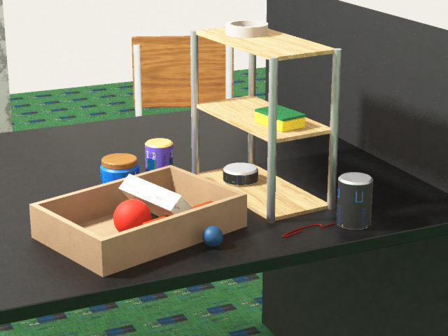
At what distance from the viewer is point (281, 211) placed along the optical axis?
2.100m

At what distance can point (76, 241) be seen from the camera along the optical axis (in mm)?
1847

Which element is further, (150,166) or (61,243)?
(150,166)

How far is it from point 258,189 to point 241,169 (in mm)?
67

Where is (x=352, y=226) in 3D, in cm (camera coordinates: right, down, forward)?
(27.5, 12.5, 201.3)

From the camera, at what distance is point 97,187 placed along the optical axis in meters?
2.055

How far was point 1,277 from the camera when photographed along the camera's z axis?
1800mm

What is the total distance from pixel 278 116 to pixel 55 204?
51.9cm

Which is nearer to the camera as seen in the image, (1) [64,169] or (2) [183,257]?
(2) [183,257]

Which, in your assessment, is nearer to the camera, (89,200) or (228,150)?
(89,200)

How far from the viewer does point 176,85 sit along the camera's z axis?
12.863 feet

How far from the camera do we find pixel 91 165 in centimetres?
242.7

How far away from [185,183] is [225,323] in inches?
50.10

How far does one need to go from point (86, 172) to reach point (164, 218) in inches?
21.62

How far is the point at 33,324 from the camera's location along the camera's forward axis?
10.840 feet

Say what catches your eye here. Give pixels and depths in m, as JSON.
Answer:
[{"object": "ball", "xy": [212, 236], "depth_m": 1.913}, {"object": "can", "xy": [240, 174], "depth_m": 2.240}]

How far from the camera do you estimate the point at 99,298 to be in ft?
5.741

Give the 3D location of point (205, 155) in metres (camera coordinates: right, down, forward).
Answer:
(-0.049, -0.033, 2.504)
